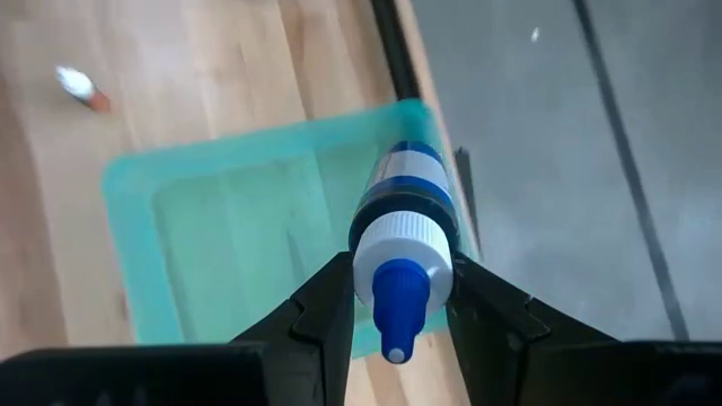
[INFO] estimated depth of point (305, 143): 34.7cm
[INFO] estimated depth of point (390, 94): 37.6cm
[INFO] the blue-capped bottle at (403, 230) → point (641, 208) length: 178.1cm
